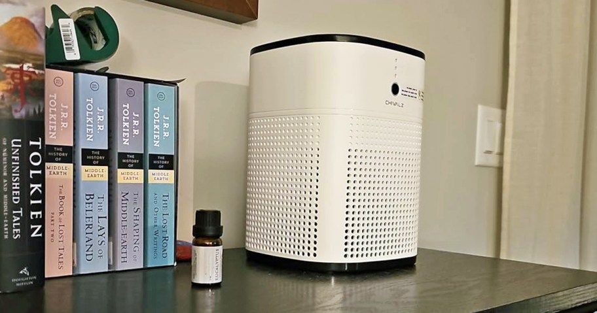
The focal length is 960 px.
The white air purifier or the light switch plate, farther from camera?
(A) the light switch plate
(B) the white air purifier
A
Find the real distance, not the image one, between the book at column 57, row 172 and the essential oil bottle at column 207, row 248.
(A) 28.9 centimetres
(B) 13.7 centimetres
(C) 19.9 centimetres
B
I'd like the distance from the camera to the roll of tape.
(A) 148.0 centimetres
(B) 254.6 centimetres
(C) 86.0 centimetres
C
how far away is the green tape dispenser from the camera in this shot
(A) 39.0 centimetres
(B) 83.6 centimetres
B
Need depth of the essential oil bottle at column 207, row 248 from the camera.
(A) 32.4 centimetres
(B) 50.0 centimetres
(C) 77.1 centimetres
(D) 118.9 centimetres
C
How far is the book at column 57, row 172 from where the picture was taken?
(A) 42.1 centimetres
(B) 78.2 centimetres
B
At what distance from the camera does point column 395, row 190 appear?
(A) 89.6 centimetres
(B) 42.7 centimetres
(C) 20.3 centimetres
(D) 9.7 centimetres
A
